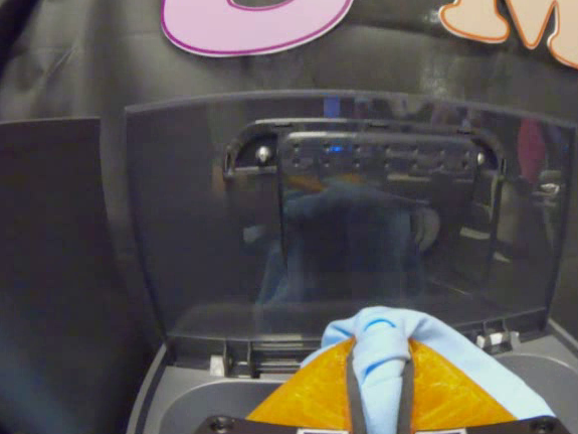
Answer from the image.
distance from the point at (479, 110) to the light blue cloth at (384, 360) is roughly 190 millimetres
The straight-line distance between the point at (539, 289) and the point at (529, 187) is 110 millimetres.
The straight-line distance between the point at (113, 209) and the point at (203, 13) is 324 millimetres.
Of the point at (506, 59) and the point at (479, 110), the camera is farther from the point at (506, 59).
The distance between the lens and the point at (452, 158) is 195 millimetres.
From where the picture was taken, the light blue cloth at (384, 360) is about 109 millimetres away.
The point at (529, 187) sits 196 millimetres from the camera.
